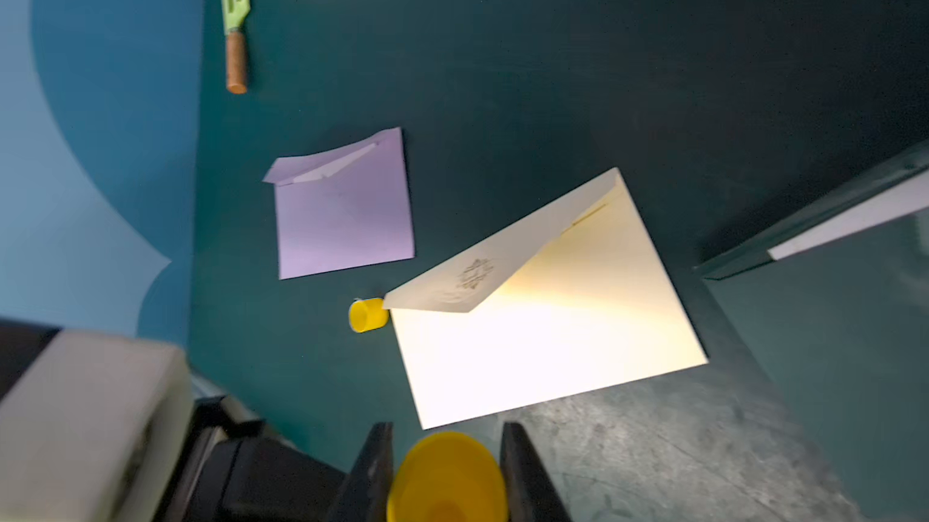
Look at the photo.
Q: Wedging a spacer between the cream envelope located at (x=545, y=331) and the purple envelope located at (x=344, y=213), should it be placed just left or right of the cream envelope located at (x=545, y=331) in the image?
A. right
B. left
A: B
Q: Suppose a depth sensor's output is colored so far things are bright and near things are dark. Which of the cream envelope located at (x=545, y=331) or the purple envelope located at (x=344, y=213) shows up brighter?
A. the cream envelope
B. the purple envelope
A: B
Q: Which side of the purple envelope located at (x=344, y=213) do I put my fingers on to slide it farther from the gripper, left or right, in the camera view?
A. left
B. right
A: B
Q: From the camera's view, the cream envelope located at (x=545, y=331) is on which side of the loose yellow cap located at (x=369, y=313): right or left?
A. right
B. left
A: A
